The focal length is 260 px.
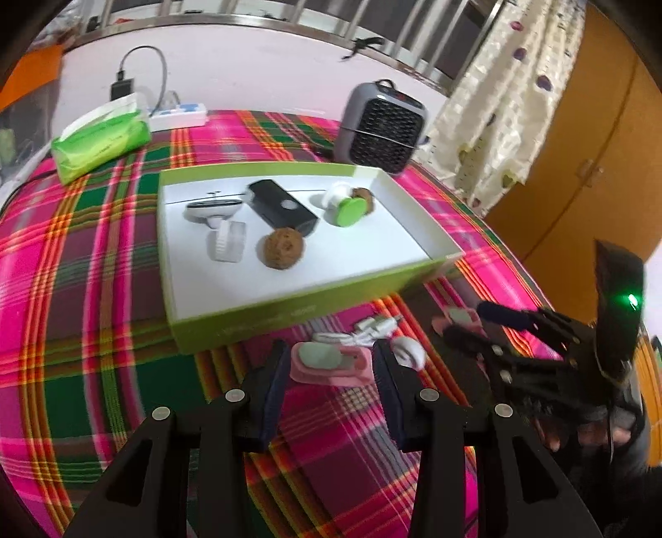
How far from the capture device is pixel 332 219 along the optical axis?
23.8 cm

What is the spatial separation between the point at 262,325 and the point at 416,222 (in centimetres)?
19.9

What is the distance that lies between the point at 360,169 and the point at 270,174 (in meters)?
0.105

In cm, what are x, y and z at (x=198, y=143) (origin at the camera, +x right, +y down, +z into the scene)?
(-17.6, -18.3, 27.0)

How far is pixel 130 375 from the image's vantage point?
0.099m

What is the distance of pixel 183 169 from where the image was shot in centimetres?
16.9

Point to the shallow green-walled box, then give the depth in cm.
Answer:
(290, 306), 13.0 cm

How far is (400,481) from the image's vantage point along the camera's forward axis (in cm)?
10.8

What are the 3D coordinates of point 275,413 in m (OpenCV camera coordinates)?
(-0.019, 0.046, 0.078)

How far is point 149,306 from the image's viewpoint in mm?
127

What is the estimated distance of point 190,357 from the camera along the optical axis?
120 millimetres

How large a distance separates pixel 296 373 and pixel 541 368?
15.2 cm

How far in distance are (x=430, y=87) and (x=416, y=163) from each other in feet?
1.078

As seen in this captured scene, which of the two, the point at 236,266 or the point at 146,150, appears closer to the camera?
the point at 236,266

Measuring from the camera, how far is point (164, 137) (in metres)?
0.265

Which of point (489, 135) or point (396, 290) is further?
point (489, 135)

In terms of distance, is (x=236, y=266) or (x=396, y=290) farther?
(x=396, y=290)

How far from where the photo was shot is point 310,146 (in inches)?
14.08
